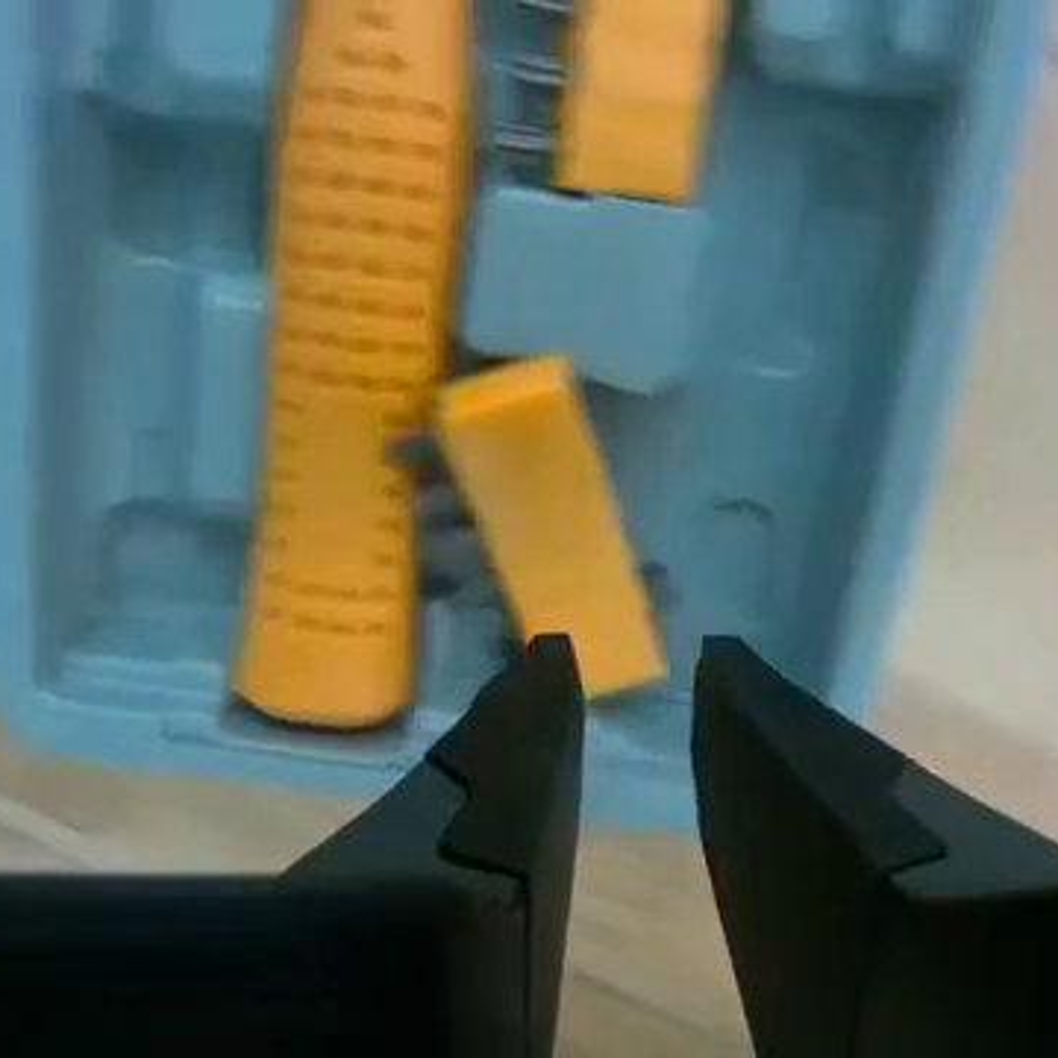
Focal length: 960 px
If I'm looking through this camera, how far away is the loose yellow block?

~12.7 cm

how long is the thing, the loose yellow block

~4.9 cm

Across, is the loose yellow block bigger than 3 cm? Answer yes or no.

No

